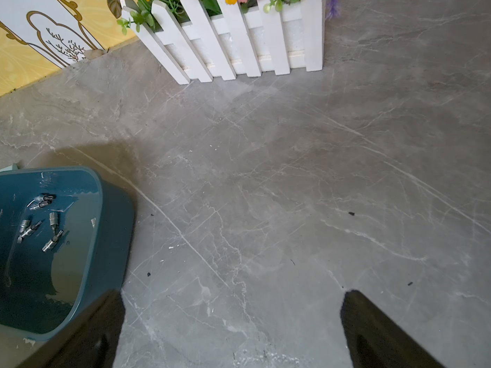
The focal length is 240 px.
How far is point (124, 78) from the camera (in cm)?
41.1
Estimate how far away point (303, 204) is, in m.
0.244
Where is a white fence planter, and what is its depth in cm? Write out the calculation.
Pixel: (224, 45)
Endpoints: (136, 33), (323, 12)
Apparent size = √((323 − 136)² + (33 − 12)²) = 188 px
True size ≈ 20.3 cm
Distance from the camera = focal length × true size ÷ apparent size = 240 × 20.3 ÷ 188 = 25.9 cm
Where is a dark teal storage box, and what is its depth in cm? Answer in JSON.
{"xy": [19, 290], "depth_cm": 33.6}
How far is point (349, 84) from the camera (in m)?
0.267
